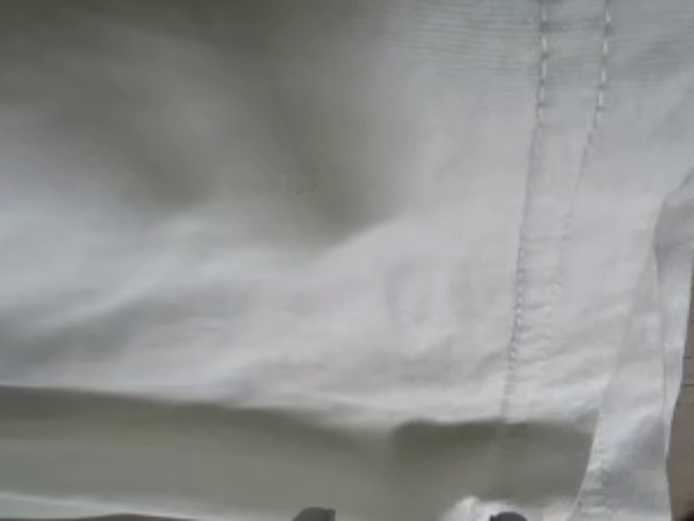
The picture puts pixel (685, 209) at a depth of 114 mm.
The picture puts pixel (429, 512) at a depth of 165 mm.
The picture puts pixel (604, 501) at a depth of 167 mm.
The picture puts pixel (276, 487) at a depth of 170 mm.
